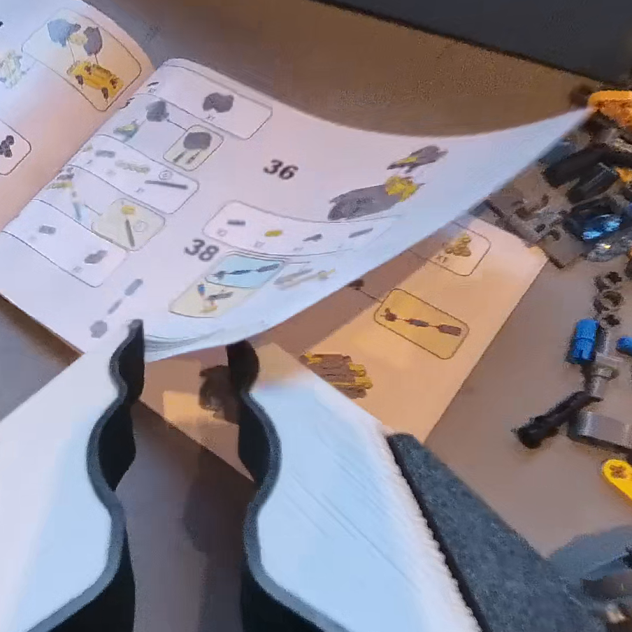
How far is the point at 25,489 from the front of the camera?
74 mm

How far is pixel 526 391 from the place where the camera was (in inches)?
7.85

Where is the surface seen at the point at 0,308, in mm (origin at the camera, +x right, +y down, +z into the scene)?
(-126, -3, 205)

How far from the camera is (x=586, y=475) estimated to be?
188mm

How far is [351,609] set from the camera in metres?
0.067

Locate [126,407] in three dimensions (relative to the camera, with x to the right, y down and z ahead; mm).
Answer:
(-35, 17, 96)

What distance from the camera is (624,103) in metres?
0.248

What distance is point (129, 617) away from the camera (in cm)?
7.0

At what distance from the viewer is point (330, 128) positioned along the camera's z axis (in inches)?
9.47

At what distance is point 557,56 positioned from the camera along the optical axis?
0.259 metres

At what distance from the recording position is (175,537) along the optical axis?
0.557 ft

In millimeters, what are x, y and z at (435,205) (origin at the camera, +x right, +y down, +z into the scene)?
(38, -36, 215)
